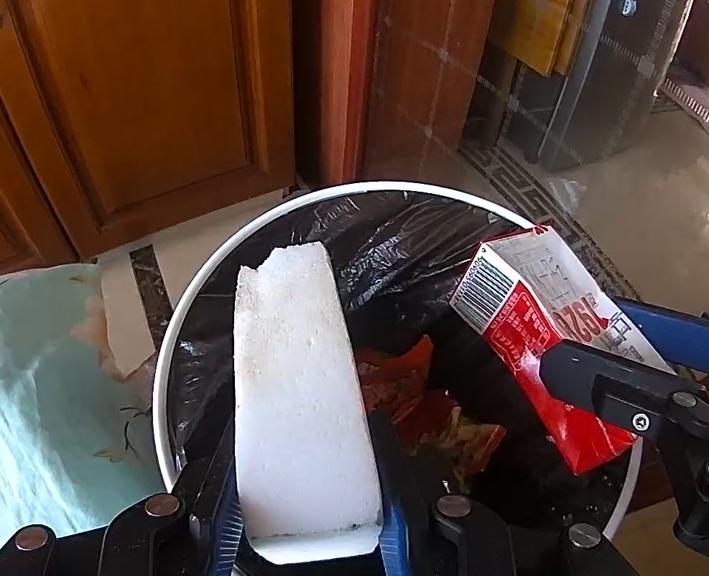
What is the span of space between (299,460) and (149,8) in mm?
623

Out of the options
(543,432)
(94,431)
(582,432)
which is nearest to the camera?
(582,432)

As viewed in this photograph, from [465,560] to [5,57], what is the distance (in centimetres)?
67.0

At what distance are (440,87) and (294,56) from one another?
0.354 meters

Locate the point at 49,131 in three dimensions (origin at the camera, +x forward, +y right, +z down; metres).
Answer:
(0.510, -0.437, -0.240)

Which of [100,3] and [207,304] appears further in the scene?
[100,3]

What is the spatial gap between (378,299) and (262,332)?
0.452 feet

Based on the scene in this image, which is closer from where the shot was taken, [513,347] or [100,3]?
[513,347]

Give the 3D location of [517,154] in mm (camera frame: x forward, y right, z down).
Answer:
(439, 176, -143)

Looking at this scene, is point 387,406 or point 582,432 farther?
point 387,406

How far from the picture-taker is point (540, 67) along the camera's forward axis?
0.651 meters

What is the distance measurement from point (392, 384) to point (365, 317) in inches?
1.76

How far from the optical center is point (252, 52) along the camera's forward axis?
61.1 cm

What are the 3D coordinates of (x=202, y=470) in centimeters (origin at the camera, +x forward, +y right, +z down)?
(8.4, -3.2, 3.9)

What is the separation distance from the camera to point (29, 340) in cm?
19.2

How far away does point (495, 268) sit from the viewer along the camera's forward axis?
0.148 meters

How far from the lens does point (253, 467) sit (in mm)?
82

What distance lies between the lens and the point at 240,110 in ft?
2.254

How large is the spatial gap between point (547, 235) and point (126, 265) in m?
0.818

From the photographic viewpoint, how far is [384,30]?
518 millimetres

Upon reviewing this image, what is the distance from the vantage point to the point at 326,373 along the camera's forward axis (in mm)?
96

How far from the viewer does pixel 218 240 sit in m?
0.846

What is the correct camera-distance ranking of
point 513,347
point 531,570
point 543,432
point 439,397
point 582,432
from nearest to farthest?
point 531,570 < point 582,432 < point 513,347 < point 543,432 < point 439,397
